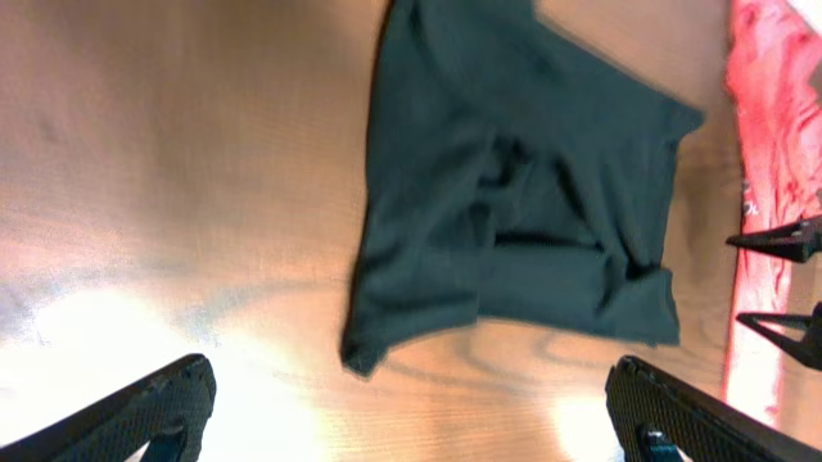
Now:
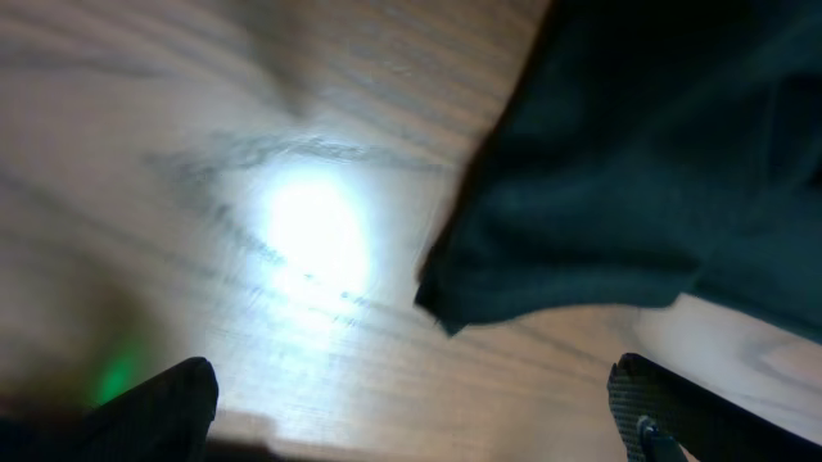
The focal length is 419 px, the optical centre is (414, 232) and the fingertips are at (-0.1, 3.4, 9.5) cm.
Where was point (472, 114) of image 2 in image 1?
[346, 249]
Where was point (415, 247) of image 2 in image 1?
[333, 333]
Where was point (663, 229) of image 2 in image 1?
[452, 282]
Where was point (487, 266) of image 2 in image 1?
[375, 318]
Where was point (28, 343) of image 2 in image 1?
out of view
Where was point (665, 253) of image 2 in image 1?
[460, 295]
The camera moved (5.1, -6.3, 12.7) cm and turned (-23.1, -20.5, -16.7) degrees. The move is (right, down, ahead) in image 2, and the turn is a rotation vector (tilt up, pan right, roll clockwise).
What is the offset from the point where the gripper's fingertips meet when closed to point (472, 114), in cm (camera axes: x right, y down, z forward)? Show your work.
Same point in image 1: (346, 249)
Lens distortion: small
With the camera's turn undone = (346, 249) rotated by (23.1, 20.5, 16.7) degrees = (523, 74)
Shift in x = 523 - 472 = 51 px
Pixels from centre = 523 - 414 = 109 px
Depth = (focal length · move right - pixels from centre · move ahead) / shift = (419 · 5.1 - 109 · 12.7) / 51 = (2136.9 - 1384.3) / 51 = 752.6 / 51 = 14.8 cm
Right of the camera = (x - centre x) · depth / focal length = (472 - 414) · 14.8 / 419 = 2.0 cm
Down from the camera = (y - centre y) · depth / focal length = (114 - 232) · 14.8 / 419 = -4.2 cm
From the fingertips = (right, down, depth) - fingertips = (2.0, -4.2, 14.8) - (-0.1, 3.4, 9.5) = (2.1, -7.6, 5.3) cm
Would closing now pinch that exact spot? no
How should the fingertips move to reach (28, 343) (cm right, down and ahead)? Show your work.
Same point in image 1: out of view, so can't triangulate
Estimated depth ≈ 18.1 cm
Right of the camera ≈ -16.9 cm
Down from the camera ≈ 4.9 cm
From the fingertips = (right, down, depth) - fingertips = (-16.9, 4.9, 18.1) - (-0.1, 3.4, 9.5) = (-16.8, 1.5, 8.6) cm
Would closing now pinch that exact spot? no
